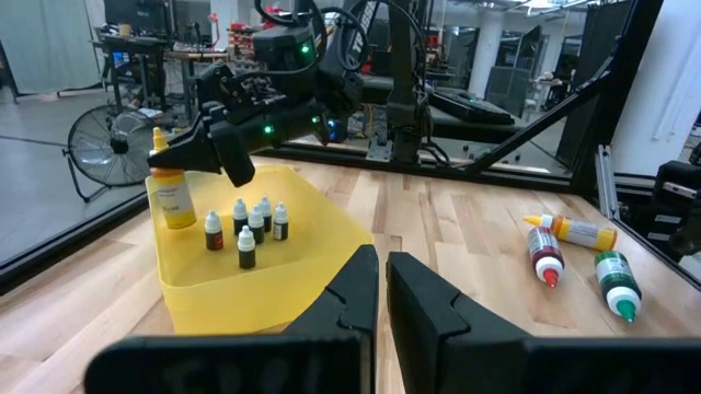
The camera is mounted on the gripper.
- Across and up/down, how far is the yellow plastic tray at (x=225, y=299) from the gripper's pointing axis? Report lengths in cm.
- left 12.2cm, then down 13.0cm
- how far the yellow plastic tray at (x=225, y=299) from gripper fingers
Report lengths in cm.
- 24.2cm
